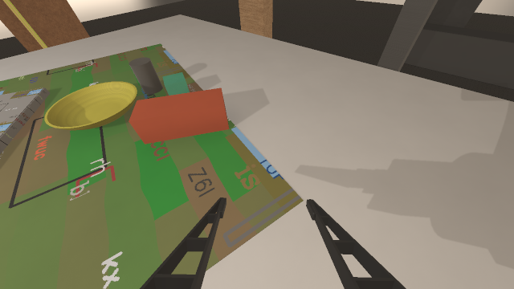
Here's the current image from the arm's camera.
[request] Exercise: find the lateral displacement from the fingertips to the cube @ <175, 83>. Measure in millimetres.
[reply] 136 millimetres left.
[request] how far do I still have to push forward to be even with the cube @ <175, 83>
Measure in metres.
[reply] Roughly 0.189 metres.
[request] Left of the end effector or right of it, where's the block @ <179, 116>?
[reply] Left.
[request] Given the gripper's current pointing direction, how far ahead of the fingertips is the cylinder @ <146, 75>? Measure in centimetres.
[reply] Roughly 21.1 centimetres.
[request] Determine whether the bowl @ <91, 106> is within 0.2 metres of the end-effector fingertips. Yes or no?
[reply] No.
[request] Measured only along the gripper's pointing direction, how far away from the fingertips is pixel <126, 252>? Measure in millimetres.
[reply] Roughly 6 millimetres.
